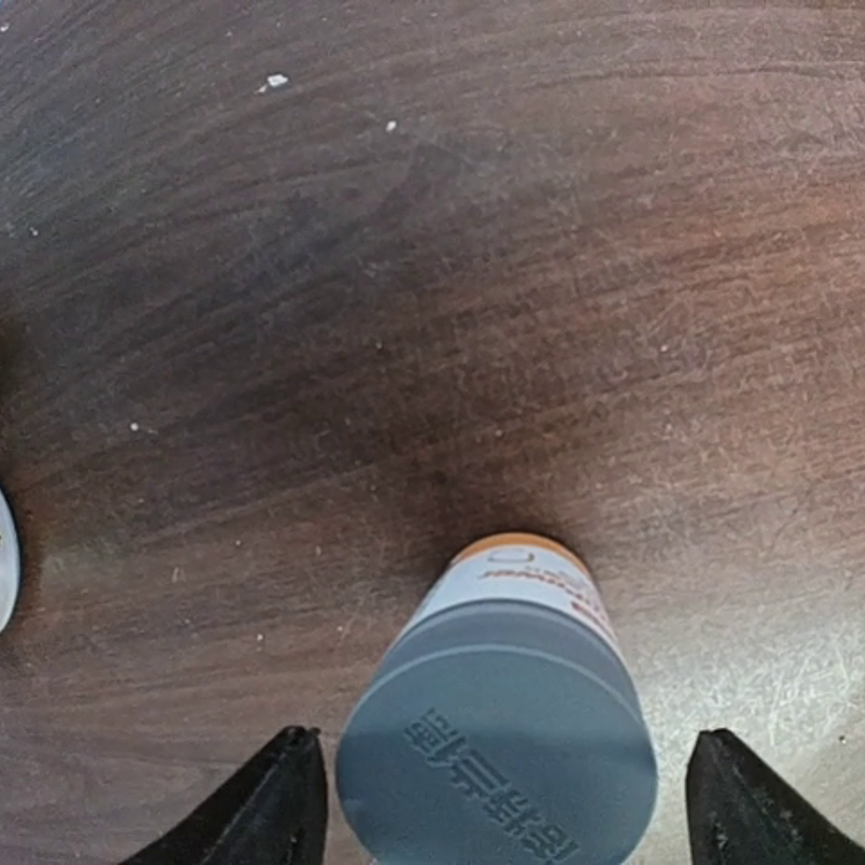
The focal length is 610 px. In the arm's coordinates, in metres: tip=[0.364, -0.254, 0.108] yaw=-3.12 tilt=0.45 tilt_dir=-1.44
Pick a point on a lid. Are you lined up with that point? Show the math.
Lid: at (487, 755)
Going straight down, the gripper lands at: (507, 764)
Error right in the picture: about -0.003 m
Error up in the picture: about 0.007 m
Picture right, in the arm's axes = (cos(yaw), sin(yaw)) = (cos(-3.12), sin(-3.12)) = (-1.000, -0.022)
Picture up, in the arm's axes = (-sin(yaw), cos(yaw)) = (0.022, -1.000)
Move = error right * picture right + error up * picture up = -0.003 * (-1.000, -0.022) + 0.007 * (0.022, -1.000) = (0.003, -0.007) m
New position = tip + move = (0.364, -0.254) + (0.003, -0.007) = (0.367, -0.261) m
Length of the move = sqrt(0.003^2 + (-0.007)^2) = 0.008 m
Lined up (within 0.02 m)? 0.008 < 0.02, so yes
